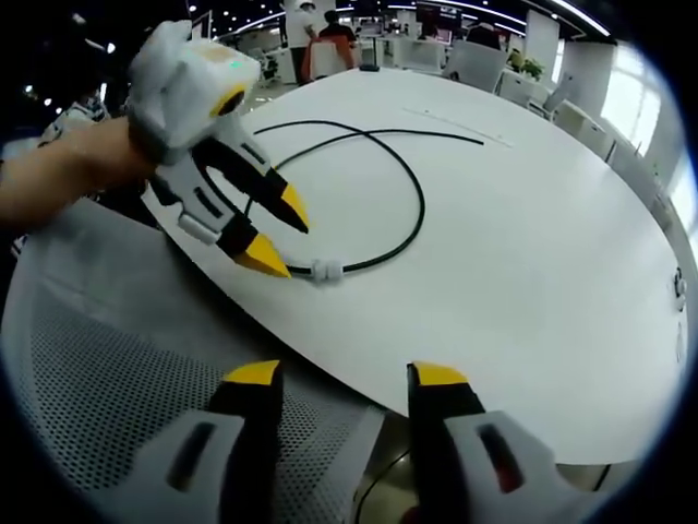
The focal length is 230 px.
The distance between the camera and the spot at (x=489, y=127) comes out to 45 cm.
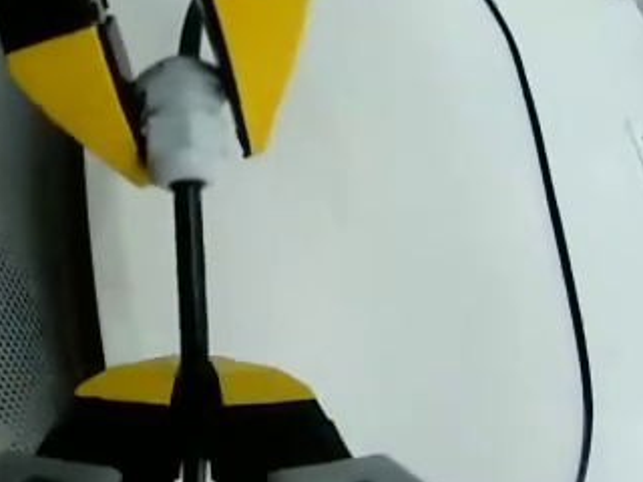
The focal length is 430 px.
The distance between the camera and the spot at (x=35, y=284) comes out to 16 cm.
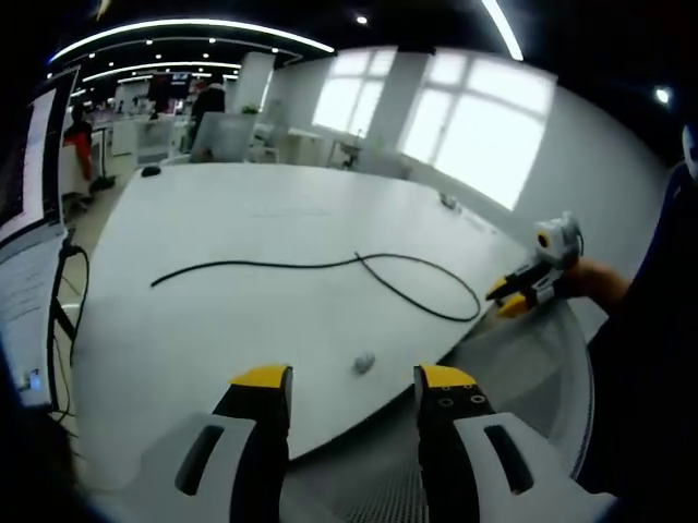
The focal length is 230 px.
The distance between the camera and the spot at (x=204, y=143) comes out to 117 cm.
